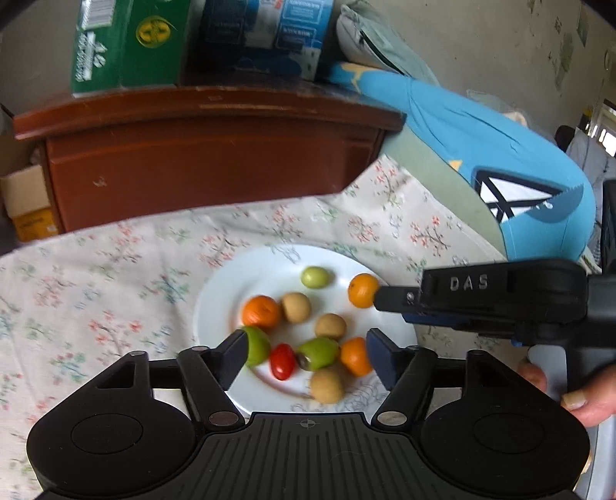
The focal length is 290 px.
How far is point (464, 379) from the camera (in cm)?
7.7
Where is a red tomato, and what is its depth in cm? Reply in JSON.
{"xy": [282, 360], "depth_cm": 20.7}
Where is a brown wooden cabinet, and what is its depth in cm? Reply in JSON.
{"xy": [208, 162], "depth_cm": 29.7}
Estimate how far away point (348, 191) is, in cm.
41.7
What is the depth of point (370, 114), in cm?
33.4
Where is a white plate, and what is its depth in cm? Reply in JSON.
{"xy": [227, 284], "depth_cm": 26.2}
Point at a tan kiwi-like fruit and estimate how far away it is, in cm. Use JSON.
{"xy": [326, 384], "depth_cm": 19.9}
